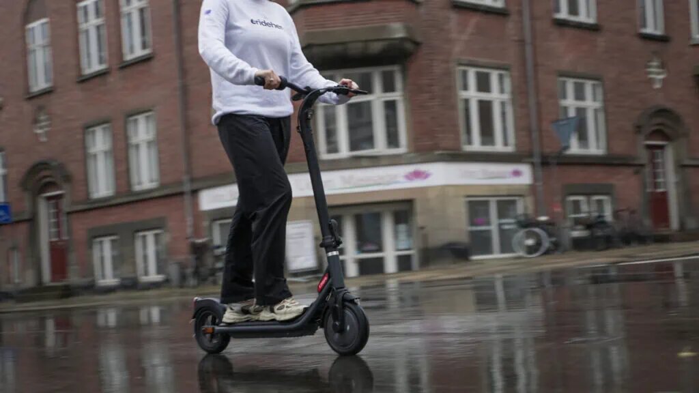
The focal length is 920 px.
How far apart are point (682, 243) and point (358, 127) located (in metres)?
7.25

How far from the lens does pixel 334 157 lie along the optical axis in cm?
2044

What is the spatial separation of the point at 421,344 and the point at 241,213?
1.20 meters

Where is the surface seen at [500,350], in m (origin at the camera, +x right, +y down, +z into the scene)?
(0.69, 0.70, 4.21)

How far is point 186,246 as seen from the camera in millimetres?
22656

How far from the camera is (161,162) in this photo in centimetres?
2330

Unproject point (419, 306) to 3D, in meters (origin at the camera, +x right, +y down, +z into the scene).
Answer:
(0.56, 0.89, 7.39)

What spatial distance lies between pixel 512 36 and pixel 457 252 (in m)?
5.61

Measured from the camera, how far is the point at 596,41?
2381 cm

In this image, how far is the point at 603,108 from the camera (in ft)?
78.2

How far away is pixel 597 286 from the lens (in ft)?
25.4

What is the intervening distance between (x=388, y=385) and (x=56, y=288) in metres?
22.7

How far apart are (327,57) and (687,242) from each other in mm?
8517

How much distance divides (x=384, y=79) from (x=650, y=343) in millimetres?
16871

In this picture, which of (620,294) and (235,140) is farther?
(620,294)

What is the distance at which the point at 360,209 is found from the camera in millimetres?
20438

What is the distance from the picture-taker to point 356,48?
1961 cm

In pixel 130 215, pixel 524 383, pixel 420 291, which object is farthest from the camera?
pixel 130 215

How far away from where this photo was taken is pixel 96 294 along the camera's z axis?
2469 cm

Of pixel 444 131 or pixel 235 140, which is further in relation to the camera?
pixel 444 131

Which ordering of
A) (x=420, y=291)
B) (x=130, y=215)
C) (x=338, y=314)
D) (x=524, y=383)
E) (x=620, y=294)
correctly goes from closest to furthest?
(x=524, y=383)
(x=338, y=314)
(x=620, y=294)
(x=420, y=291)
(x=130, y=215)

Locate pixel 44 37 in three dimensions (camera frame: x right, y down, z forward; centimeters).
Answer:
(-901, -470, 2712)

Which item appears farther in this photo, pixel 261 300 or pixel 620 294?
pixel 620 294
